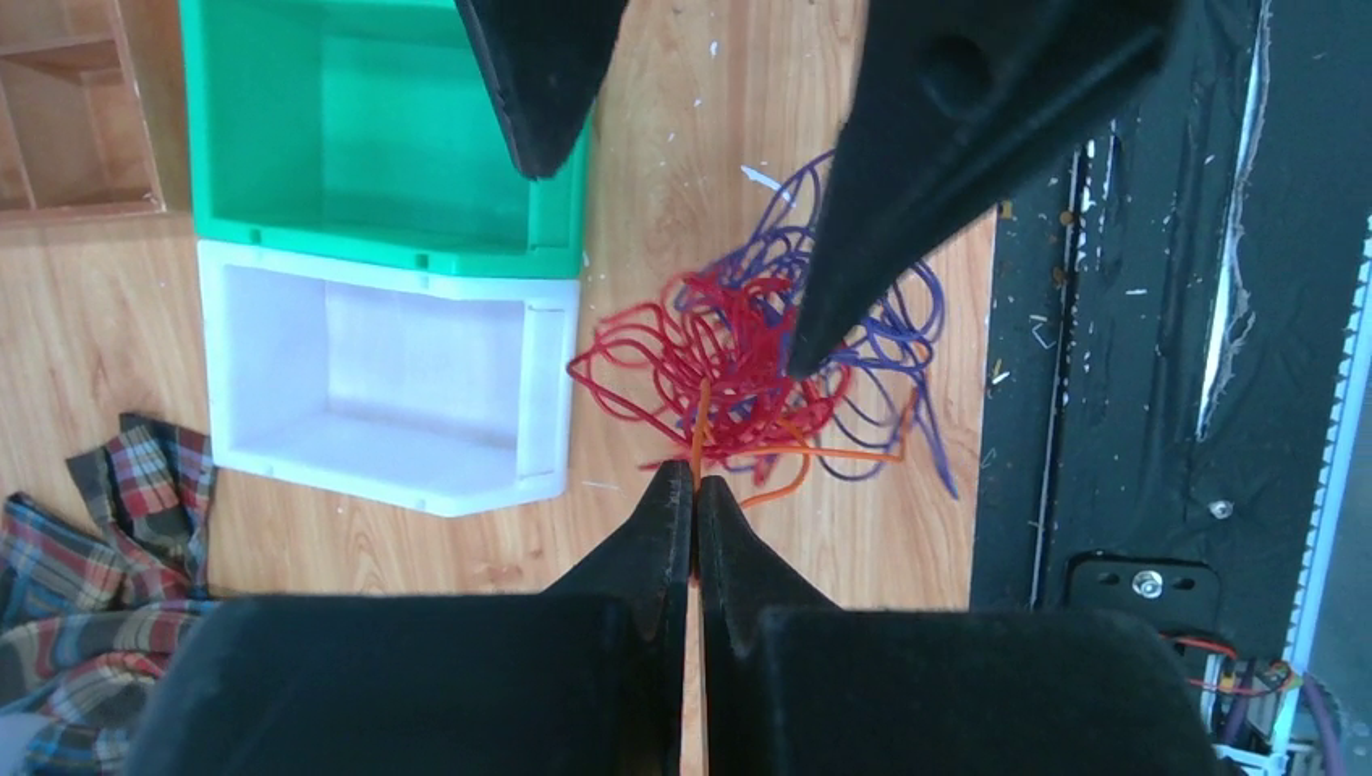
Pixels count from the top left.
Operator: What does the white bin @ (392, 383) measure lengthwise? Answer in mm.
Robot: around 186 mm
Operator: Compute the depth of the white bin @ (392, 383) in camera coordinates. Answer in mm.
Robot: around 426 mm
